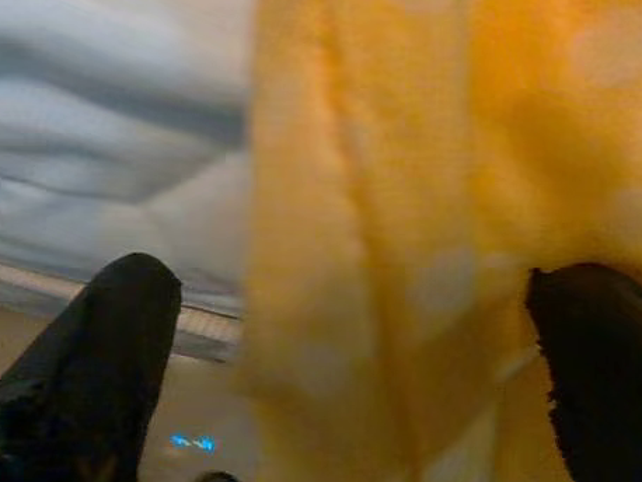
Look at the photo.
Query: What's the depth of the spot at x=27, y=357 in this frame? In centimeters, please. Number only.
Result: 6.8
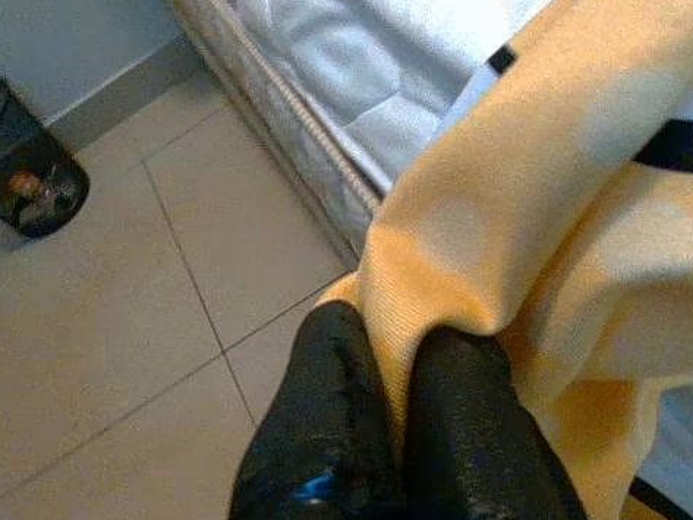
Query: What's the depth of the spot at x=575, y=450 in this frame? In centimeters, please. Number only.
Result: 9.7
